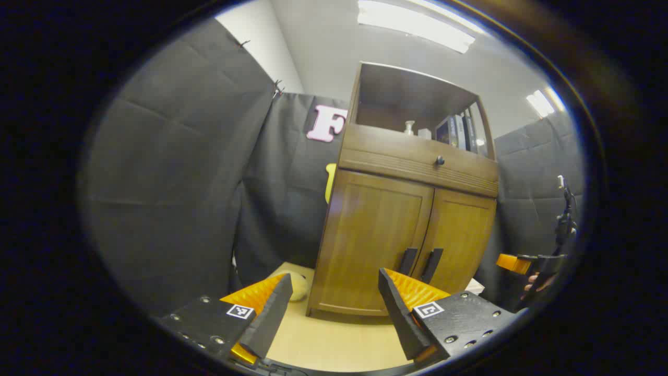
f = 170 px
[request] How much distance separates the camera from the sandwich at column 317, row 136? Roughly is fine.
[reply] I can't find the sandwich in this picture.
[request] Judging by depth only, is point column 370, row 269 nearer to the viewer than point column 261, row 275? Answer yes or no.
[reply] yes
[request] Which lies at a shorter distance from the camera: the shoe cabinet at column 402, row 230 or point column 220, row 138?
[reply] The shoe cabinet at column 402, row 230 is nearer.
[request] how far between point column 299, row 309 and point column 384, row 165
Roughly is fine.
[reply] Roughly 70 cm in a straight line.
